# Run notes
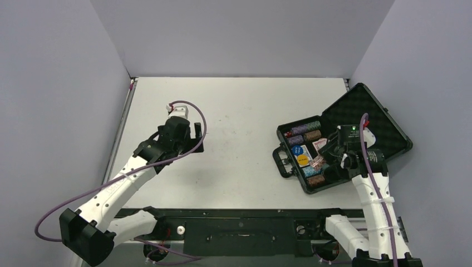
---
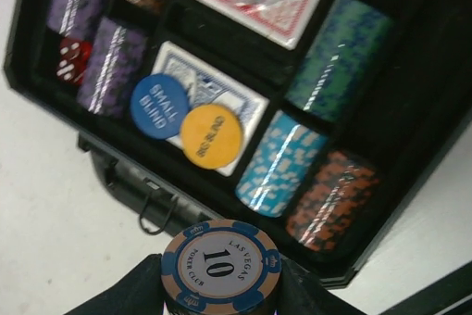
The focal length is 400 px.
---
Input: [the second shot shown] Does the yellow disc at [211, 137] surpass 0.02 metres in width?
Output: yes
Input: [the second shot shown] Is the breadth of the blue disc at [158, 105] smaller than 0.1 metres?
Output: yes
